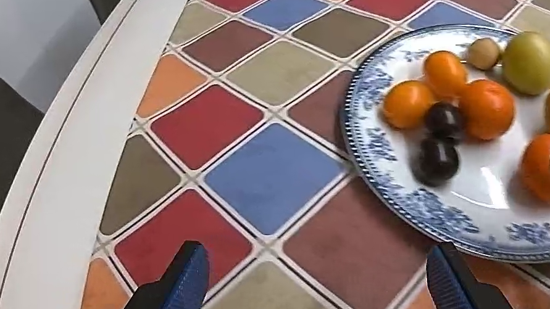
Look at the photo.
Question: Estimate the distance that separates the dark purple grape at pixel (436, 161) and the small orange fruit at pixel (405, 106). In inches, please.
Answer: They're about 1.8 inches apart.

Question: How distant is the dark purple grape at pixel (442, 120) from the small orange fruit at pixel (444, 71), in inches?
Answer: 2.1 inches

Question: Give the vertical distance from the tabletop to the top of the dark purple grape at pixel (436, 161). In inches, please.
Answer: Its top is 1.0 inches up.

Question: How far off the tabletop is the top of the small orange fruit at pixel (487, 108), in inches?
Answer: It reaches 1.4 inches.

